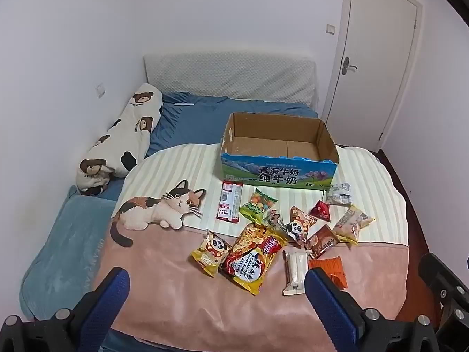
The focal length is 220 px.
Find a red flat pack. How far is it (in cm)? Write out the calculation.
Pixel: (228, 201)
Edges: (219, 201), (240, 204)
Apparent size = √((240 − 219)² + (204 − 201)²) = 21 px
Actual size ≈ 5.7 cm
Distance = focal length × actual size ÷ apparent size = 220 × 5.7 ÷ 21 = 59.7 cm
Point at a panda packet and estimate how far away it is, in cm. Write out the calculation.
Pixel: (210, 252)
Edges: (201, 267), (221, 238)
Apparent size = √((221 − 201)² + (267 − 238)²) = 35 px
Actual size ≈ 8.5 cm
Distance = focal length × actual size ÷ apparent size = 220 × 8.5 ÷ 35 = 53.4 cm
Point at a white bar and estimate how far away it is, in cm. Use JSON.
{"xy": [295, 272], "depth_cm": 45.9}
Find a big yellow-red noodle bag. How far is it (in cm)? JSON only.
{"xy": [251, 258], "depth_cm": 48.9}
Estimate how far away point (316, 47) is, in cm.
130.3
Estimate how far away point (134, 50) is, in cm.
131.5
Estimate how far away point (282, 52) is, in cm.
139.8
